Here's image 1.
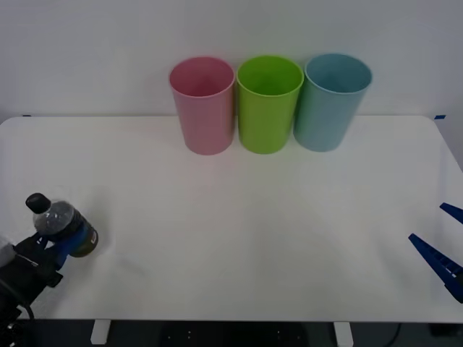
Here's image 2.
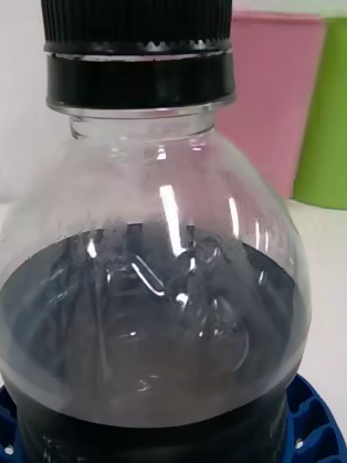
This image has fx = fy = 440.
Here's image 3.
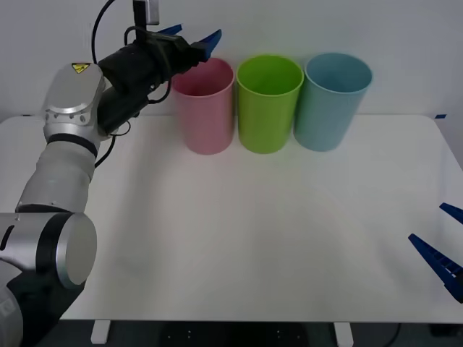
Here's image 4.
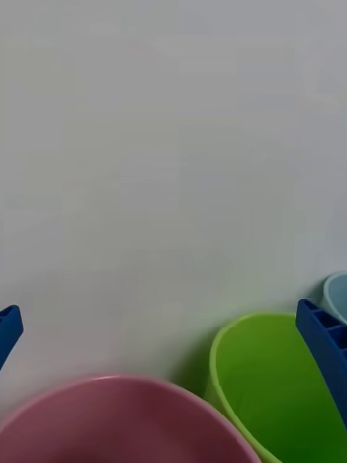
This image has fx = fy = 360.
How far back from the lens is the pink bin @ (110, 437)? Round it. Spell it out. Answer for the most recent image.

Ten inches

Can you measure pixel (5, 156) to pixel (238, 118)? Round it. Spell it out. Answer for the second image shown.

Eleven inches

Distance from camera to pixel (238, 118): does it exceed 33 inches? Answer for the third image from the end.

No

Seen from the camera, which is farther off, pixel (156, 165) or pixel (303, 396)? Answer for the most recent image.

Pixel (303, 396)

